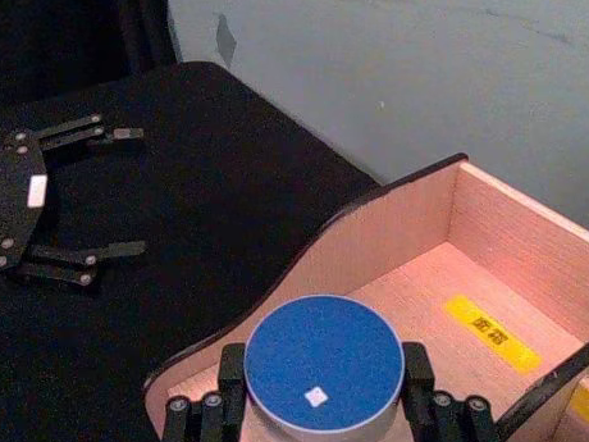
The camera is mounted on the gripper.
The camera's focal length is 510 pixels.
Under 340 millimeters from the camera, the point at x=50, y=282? Yep.
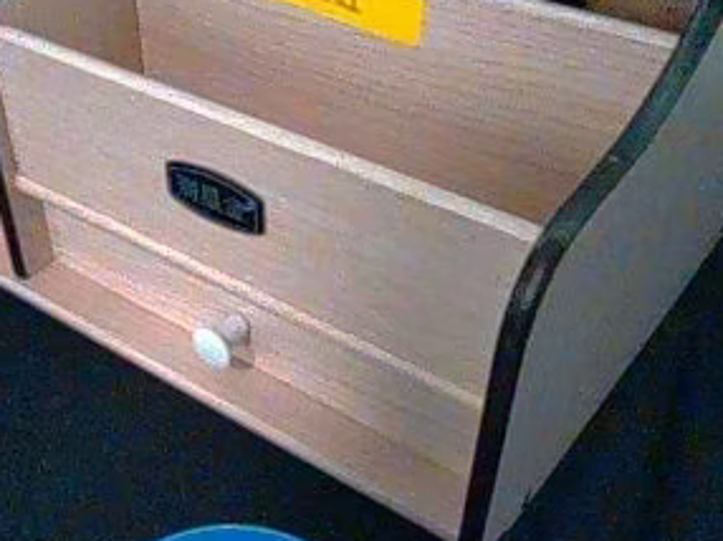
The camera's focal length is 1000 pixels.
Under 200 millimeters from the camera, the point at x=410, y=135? Nope.
